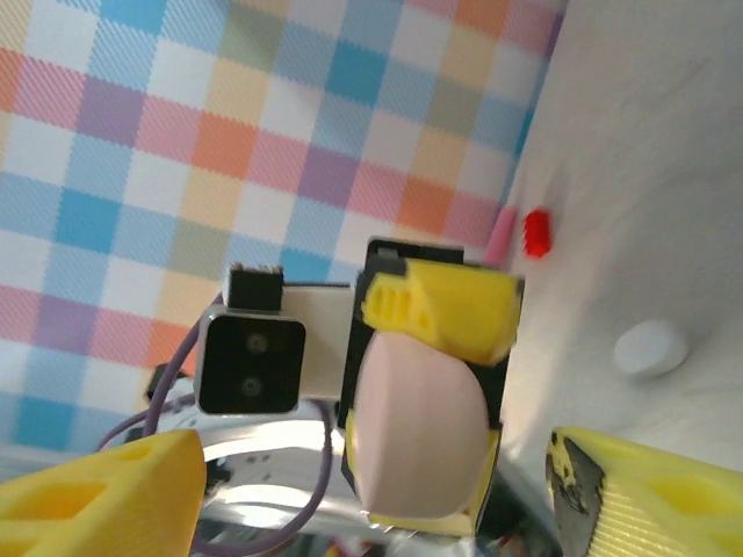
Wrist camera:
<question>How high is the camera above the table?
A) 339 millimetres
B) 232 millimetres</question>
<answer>A</answer>
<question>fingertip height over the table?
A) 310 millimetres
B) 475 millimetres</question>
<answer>A</answer>
